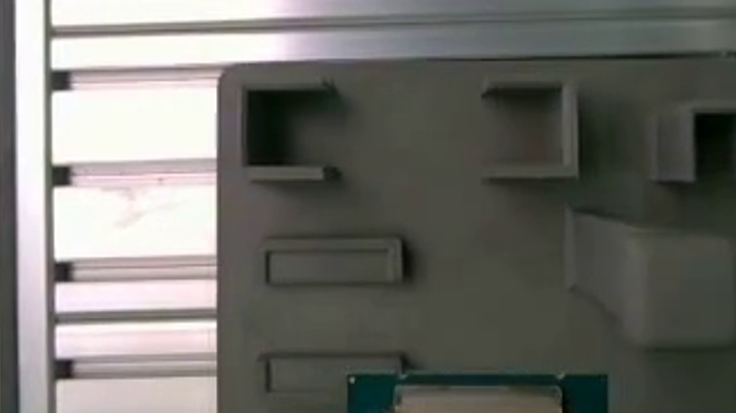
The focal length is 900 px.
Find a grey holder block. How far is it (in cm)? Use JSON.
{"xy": [669, 283], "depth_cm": 22.7}
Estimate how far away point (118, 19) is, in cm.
37.6
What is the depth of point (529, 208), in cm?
36.7
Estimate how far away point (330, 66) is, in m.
0.37
